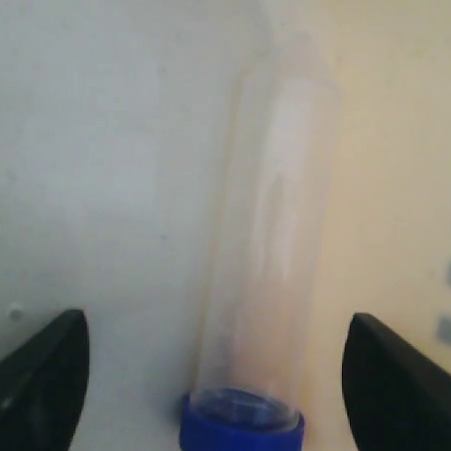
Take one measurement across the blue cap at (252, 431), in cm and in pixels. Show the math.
Actual span ≈ 3.1 cm
Edges: (179, 431), (303, 431)
Span in pixels = 303 − 179 = 124 px
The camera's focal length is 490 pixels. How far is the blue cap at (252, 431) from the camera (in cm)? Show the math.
Depth = focal length × actual span / span in pixels = 490 × 3.1 / 124 = 12.2 cm
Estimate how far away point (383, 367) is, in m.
0.098
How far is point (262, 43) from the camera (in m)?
0.131
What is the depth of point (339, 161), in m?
0.140
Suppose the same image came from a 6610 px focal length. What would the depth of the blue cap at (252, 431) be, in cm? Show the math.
Depth = focal length × actual span / span in pixels = 6610 × 3.1 / 124 = 165.2 cm
